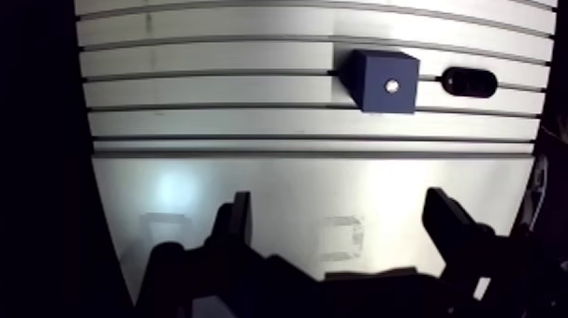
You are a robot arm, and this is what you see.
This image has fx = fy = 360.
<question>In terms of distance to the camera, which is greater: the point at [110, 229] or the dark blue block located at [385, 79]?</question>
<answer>point at [110, 229]</answer>
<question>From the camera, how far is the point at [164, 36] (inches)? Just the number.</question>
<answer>18.6</answer>
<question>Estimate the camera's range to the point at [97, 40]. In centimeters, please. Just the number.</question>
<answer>46.7</answer>
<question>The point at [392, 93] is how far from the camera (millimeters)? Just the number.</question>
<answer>446</answer>
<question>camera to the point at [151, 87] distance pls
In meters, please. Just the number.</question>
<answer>0.503</answer>
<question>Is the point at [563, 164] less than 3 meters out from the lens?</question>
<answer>yes</answer>
